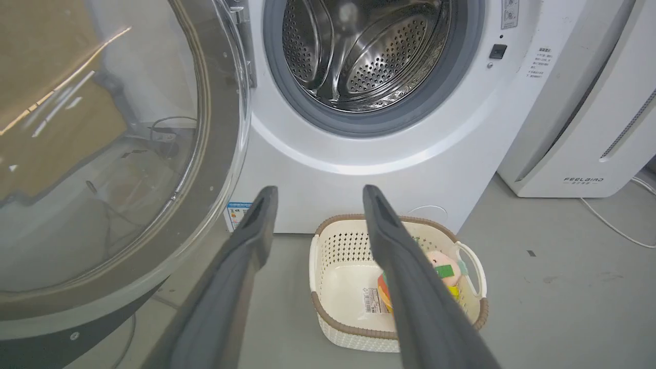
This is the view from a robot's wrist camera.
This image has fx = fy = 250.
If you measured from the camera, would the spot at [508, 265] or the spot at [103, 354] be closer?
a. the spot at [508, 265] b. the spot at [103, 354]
b. the spot at [103, 354]
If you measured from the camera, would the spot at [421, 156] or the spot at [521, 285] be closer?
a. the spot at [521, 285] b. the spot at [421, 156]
b. the spot at [421, 156]
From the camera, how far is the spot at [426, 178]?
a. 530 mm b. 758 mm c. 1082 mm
a. 530 mm
